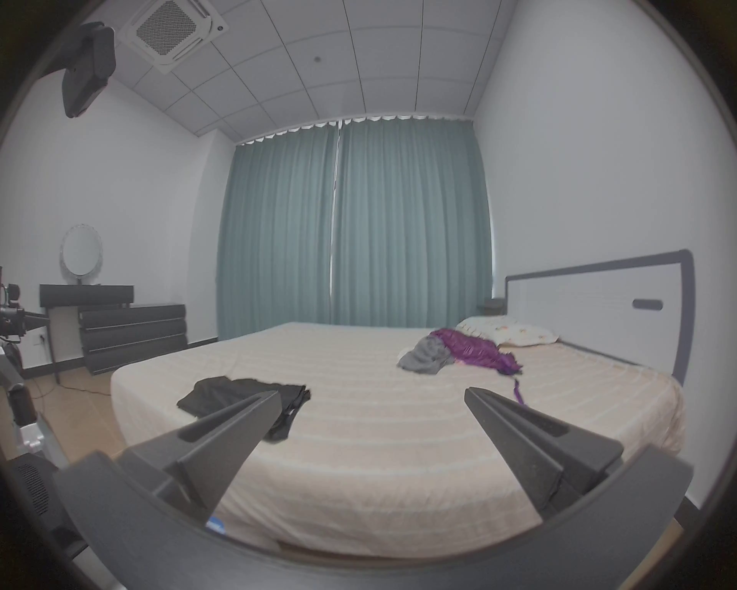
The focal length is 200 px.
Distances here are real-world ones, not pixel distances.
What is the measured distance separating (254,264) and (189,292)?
875 mm

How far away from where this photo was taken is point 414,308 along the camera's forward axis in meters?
1.963

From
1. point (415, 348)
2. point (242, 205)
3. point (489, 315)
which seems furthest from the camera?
point (242, 205)

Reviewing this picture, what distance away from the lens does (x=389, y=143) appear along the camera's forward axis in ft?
6.383

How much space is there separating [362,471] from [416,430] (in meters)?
0.157

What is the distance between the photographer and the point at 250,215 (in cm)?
220.1

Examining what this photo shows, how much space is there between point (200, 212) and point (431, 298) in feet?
9.564

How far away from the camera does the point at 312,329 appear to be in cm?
153.5

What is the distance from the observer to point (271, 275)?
2175 mm

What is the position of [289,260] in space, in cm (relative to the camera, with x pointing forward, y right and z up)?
(213.5, -88.8, 39.3)

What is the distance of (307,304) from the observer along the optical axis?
2110 millimetres

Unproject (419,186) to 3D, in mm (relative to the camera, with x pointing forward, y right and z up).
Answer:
(1915, 552, 1162)

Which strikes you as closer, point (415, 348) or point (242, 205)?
point (415, 348)

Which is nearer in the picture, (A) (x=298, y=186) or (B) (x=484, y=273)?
(B) (x=484, y=273)

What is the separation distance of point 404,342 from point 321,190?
6.149 ft

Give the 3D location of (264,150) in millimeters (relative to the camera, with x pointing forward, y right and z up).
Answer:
(2172, -1428, 1997)

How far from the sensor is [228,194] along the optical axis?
88.47 inches

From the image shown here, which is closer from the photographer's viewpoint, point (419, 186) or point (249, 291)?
point (419, 186)

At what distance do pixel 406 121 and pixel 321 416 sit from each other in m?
2.890

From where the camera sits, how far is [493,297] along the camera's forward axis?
182.5 centimetres

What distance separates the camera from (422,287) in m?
1.944

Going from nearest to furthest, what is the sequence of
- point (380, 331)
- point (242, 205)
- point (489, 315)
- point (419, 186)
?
point (380, 331) → point (489, 315) → point (419, 186) → point (242, 205)

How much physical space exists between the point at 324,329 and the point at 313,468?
4.264 feet
